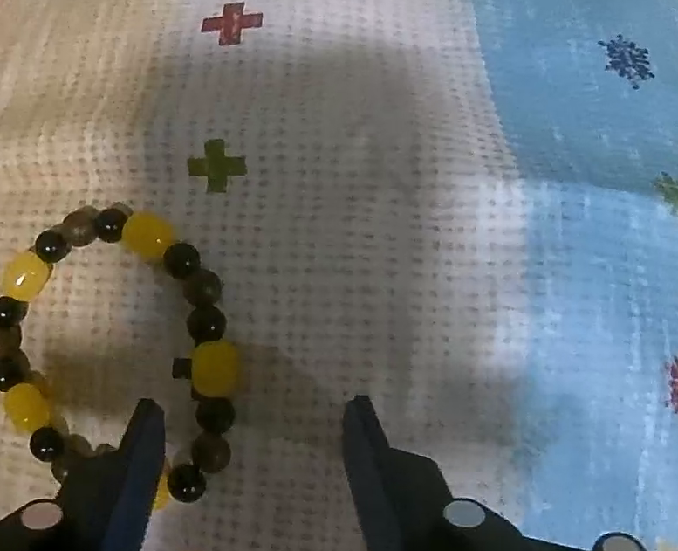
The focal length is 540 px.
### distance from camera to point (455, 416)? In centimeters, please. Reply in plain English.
Point (455, 416) is at a depth of 13 cm.

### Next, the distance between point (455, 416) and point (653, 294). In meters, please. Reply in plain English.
As the crow flies, point (455, 416) to point (653, 294) is 0.07 m.

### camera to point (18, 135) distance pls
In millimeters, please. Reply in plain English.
Seen from the camera, point (18, 135) lies at a depth of 146 mm.

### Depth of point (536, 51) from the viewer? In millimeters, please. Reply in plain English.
From the viewpoint of this photo, point (536, 51) is 166 mm away.

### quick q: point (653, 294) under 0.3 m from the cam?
Yes.

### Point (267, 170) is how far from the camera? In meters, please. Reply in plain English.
Point (267, 170) is at a depth of 0.15 m.

